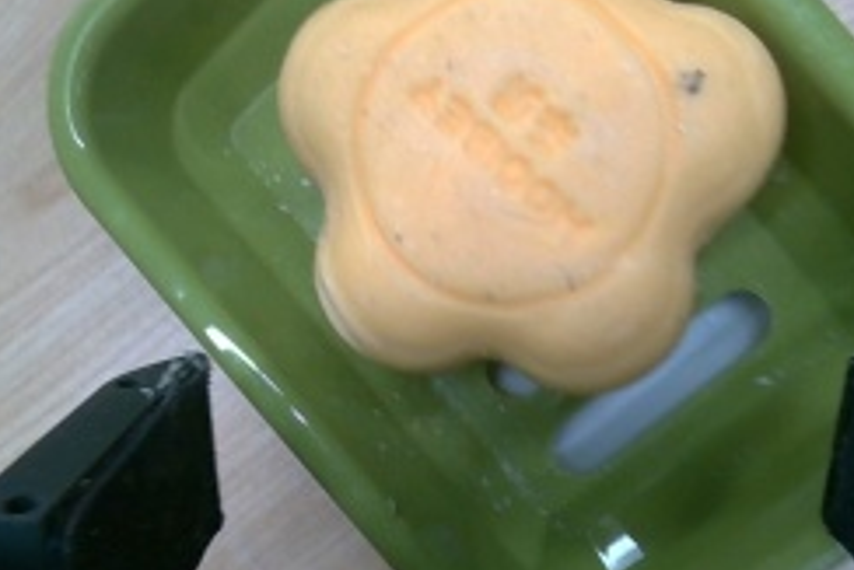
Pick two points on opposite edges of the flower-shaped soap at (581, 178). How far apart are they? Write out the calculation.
Actual size ~ 5.3 cm
Edge pixels: (313, 178), (761, 178)
Apparent size = 761 - 313 = 448 px
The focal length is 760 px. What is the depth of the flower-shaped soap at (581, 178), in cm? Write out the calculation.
Distance = focal length * actual size / apparent size = 760 * 5.3 / 448 = 9.0 cm
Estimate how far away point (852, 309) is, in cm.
12.0
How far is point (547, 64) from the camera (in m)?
0.09
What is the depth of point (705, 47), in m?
0.09
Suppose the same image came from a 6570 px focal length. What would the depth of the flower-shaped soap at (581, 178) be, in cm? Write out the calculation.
Distance = focal length * actual size / apparent size = 6570 * 5.3 / 448 = 77.7 cm
